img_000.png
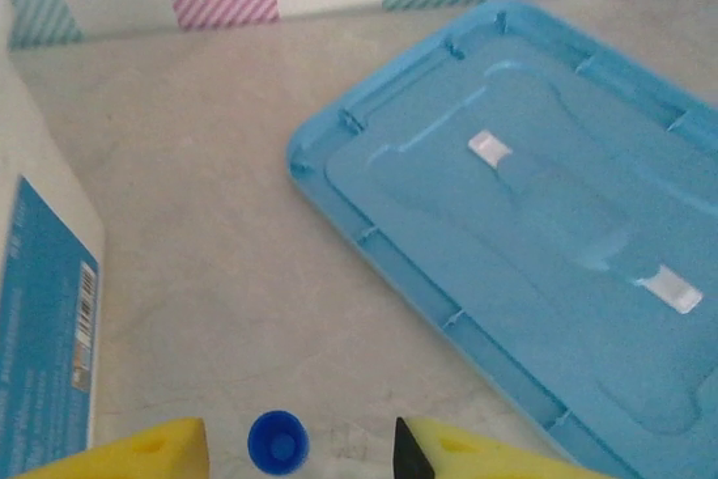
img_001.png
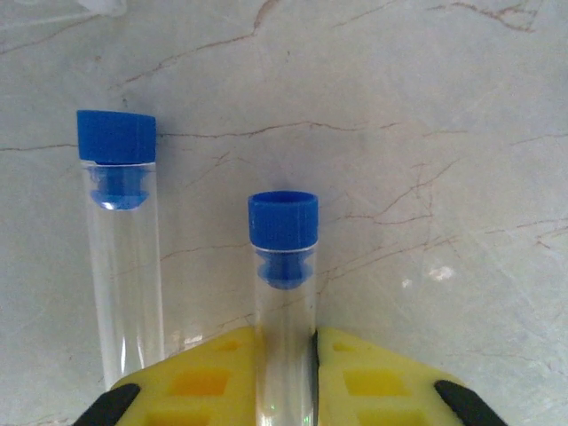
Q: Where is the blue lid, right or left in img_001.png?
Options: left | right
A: left
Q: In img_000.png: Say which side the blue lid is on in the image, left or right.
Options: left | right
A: right
